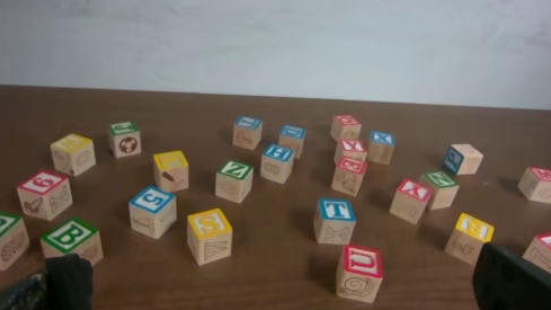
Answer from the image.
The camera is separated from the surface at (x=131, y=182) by 393 millimeters.
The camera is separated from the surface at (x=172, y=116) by 530 millimeters.
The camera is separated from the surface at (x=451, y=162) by 490 millimeters.
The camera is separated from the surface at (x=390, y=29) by 603 millimeters.
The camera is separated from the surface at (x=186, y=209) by 369 millimeters.
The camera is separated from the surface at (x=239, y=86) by 617 millimeters.
